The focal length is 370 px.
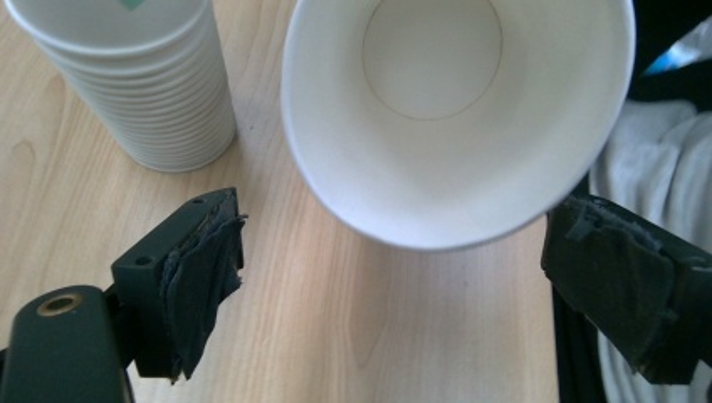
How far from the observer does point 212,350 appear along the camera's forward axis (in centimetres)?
19.9

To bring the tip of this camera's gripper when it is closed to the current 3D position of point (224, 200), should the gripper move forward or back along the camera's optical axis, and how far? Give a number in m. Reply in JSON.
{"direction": "back", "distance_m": 0.027}

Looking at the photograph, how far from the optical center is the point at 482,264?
9.71 inches

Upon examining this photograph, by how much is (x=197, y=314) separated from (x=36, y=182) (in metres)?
0.212

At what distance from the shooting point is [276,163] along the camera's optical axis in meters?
0.245

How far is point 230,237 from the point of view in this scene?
84mm

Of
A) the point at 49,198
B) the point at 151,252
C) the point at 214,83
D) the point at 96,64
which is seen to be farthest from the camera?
the point at 49,198

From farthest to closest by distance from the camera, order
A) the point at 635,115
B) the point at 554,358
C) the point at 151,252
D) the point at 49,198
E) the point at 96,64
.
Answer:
1. the point at 635,115
2. the point at 554,358
3. the point at 49,198
4. the point at 96,64
5. the point at 151,252

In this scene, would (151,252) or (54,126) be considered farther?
(54,126)

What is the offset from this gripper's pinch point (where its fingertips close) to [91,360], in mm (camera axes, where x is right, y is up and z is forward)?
(-47, -15, -63)

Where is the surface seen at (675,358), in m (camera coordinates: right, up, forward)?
(0.057, -0.028, 0.065)

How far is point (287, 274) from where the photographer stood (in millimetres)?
221

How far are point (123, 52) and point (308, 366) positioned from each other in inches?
6.90

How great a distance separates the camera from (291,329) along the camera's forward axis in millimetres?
210

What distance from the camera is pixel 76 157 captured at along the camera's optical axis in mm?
222

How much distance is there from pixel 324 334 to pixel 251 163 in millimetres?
119

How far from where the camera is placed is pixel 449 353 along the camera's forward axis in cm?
22.2

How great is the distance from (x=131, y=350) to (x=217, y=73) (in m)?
0.153

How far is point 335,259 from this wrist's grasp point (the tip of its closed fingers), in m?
0.121

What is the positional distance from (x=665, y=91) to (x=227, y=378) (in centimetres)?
45.2

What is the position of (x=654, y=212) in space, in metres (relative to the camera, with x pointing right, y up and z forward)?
(0.195, -0.007, 0.237)

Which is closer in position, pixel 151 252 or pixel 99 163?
pixel 151 252

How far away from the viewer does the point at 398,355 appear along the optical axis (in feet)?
0.710

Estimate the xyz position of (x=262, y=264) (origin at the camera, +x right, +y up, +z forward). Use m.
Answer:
(-0.056, -0.038, 0.220)

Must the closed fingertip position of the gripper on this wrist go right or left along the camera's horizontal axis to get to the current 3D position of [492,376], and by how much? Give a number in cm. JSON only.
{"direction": "right", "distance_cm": 7.4}

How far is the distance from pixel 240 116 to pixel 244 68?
42 millimetres

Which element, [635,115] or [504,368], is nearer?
[504,368]
